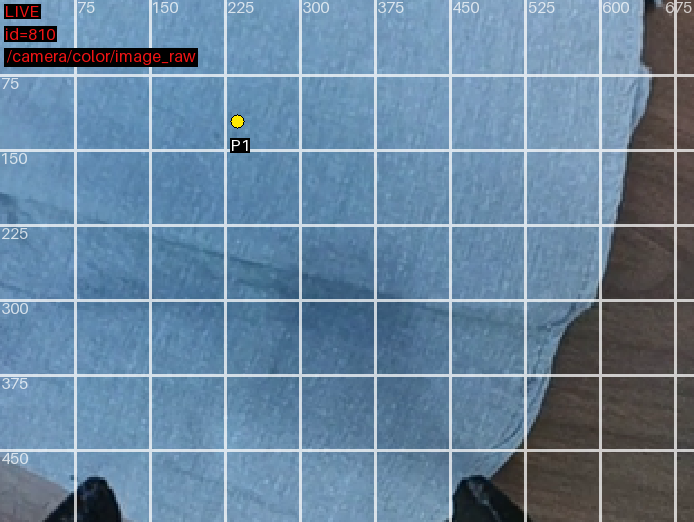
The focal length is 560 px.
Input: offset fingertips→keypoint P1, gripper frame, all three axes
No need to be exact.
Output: Left: 1 cm, up: 4 cm and forward: 11 cm
